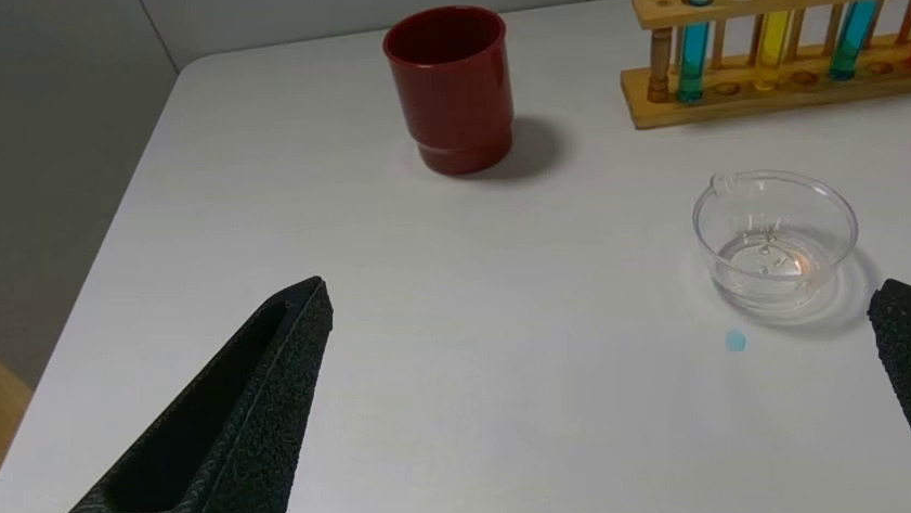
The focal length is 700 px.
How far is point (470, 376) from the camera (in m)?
0.386
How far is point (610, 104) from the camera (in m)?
0.542
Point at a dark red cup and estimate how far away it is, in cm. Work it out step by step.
Location: (457, 123)
Endpoints: (435, 8), (484, 167)
Span in the image = sqrt((484 - 435)^2 + (167 - 8)^2) = 166 px
True span: about 11.4 cm
Distance from the camera = focal length * true span / span in the image = 700 * 11.4 / 166 = 48.1 cm
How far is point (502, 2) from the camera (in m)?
0.665
